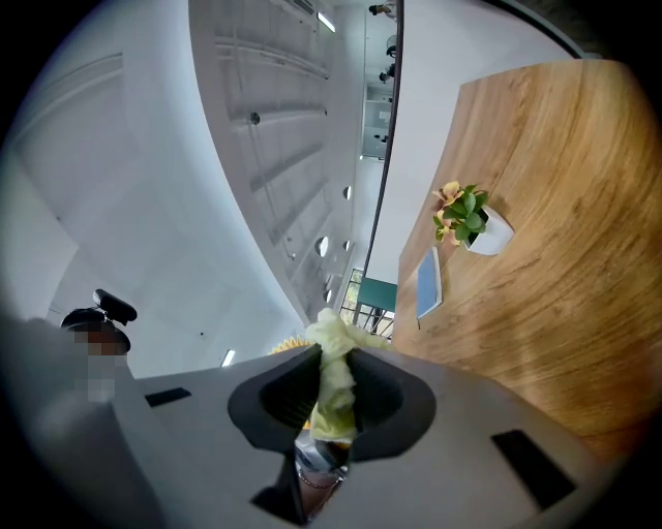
[request] Figure out whether the crumpled pale yellow-green cloth at 334,371 or the point at 273,307 is nearer the camera.
[reply] the crumpled pale yellow-green cloth at 334,371
[request] Which sits further from the lens, the point at 194,262 or the point at 435,173?
[reply] the point at 194,262
[request] How far off is the point at 270,263 from whoever took this picture?
[reply] approximately 6.6 feet
[request] is the camera less than 0.4 feet away from the point at 464,204
[reply] no
[request] How far is the point at 270,263 located from the crumpled pale yellow-green cloth at 334,371?
[reply] approximately 6.9 feet
[request] whats closer to the camera the point at 229,224 or the point at 286,301
[reply] the point at 229,224
